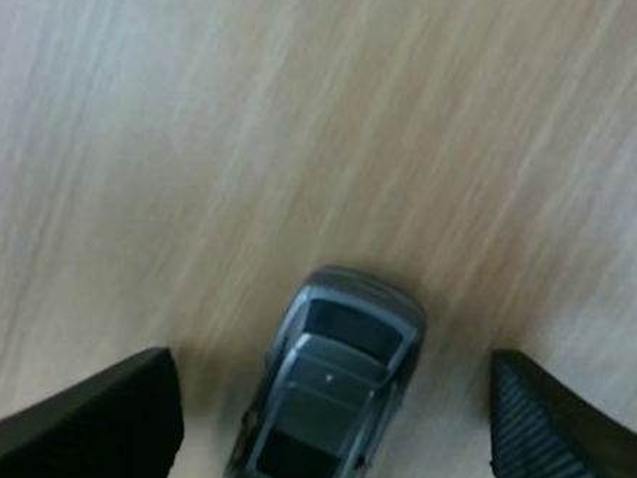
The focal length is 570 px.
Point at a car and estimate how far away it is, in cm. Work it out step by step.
Position in the image: (341, 357)
Opposite edges: (254, 398), (376, 448)
Size in the image = sqrt((376 - 254)^2 + (448 - 398)^2) = 132 px
Physical size ≈ 2.5 cm
Depth = focal length * physical size / size in the image = 570 * 2.5 / 132 = 10.8 cm
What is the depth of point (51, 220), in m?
0.12
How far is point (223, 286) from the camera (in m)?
0.12
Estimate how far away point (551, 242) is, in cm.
11.1
